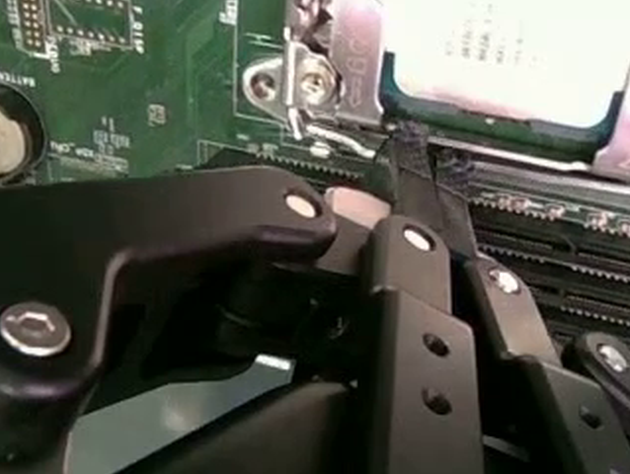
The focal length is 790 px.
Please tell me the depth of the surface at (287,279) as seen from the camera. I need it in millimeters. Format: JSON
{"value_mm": 107}
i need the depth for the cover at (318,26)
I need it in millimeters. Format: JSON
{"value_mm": 145}
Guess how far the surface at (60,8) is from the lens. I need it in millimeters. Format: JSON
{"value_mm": 169}
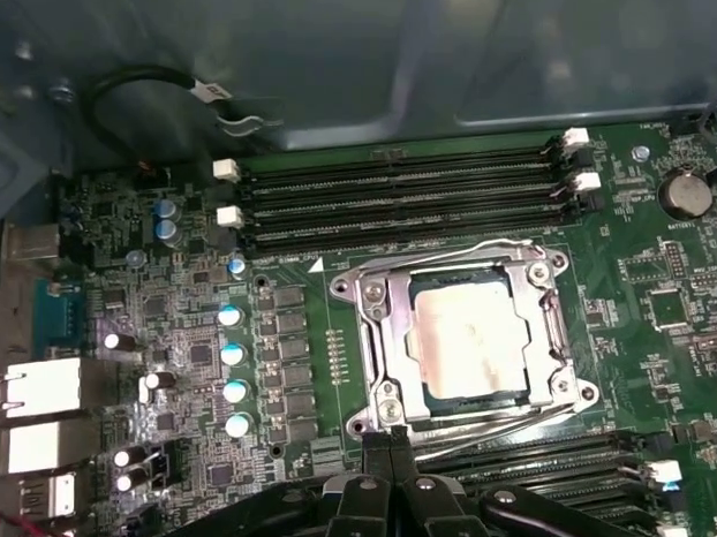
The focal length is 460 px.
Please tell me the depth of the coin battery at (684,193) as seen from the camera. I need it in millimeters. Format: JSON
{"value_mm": 203}
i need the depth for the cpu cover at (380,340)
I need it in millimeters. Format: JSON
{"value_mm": 180}
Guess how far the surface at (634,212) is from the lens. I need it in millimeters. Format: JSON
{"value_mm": 206}
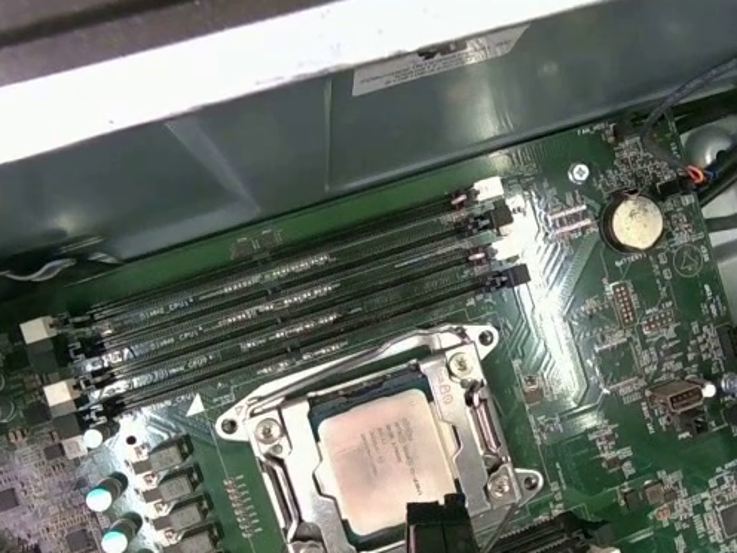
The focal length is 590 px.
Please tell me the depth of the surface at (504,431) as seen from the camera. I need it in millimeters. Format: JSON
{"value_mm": 210}
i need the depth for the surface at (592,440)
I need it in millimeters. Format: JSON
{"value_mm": 213}
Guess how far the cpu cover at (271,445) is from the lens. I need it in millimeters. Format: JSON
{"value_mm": 198}
